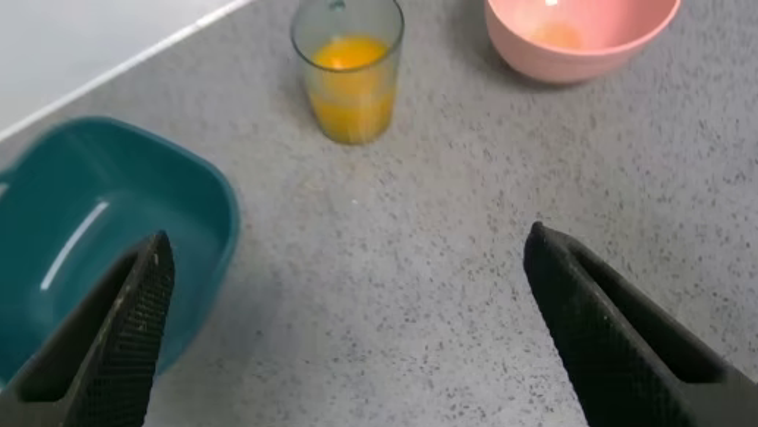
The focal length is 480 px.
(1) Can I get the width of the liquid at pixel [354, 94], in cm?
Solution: 7.0 cm, roughly.
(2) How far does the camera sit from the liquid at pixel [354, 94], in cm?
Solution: I'd say 36.6 cm.
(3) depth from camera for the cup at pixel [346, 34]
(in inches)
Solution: About 15.2 in from the camera.
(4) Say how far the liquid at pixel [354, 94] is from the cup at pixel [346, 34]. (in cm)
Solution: Straight line: 5.9 cm.
